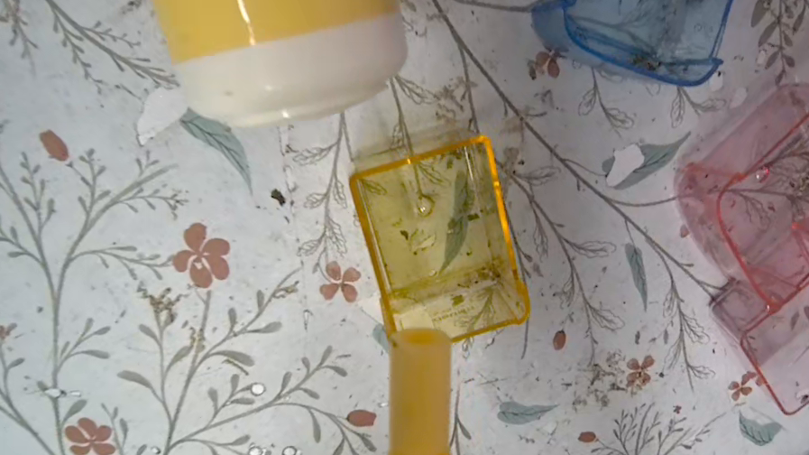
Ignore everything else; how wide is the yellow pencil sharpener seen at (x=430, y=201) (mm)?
51 mm
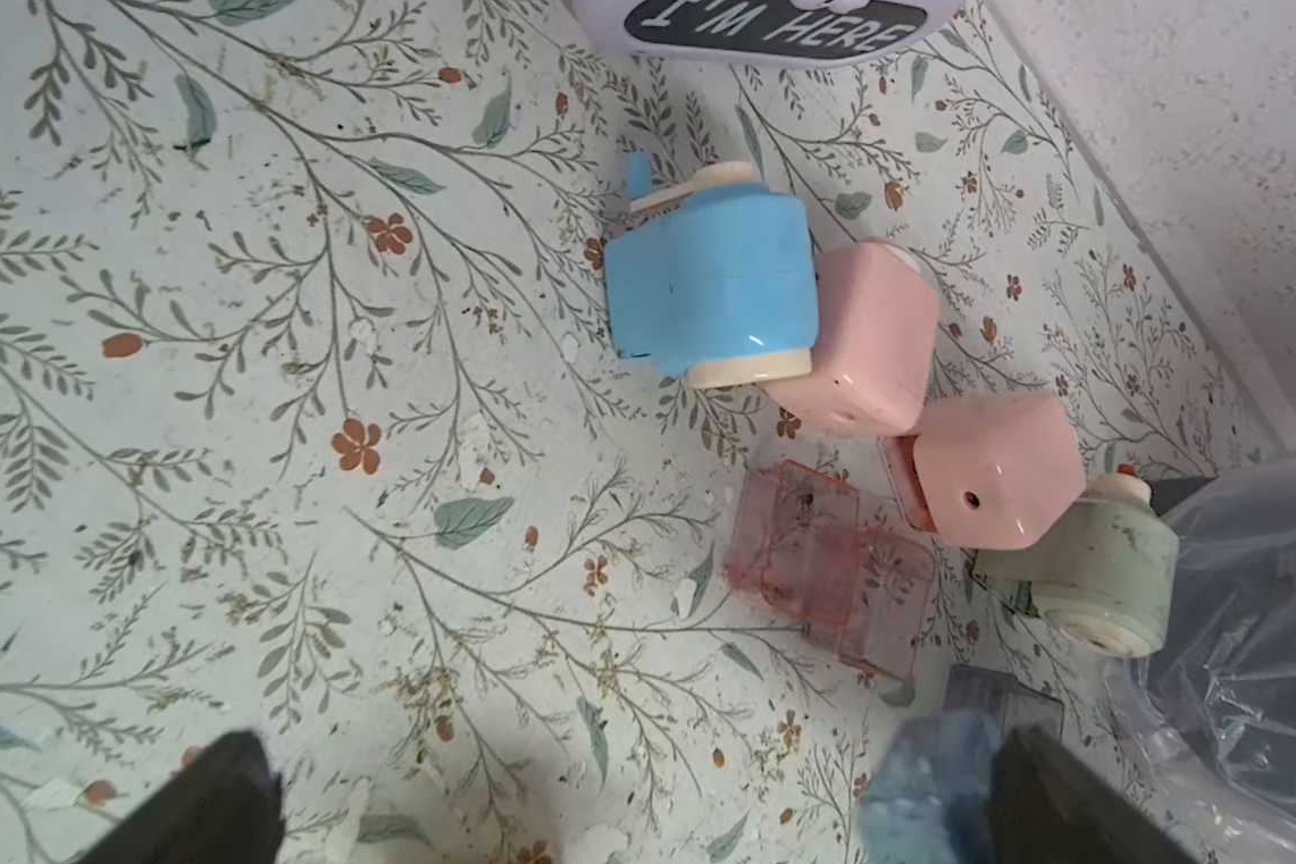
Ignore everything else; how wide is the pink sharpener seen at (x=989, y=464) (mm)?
91 mm
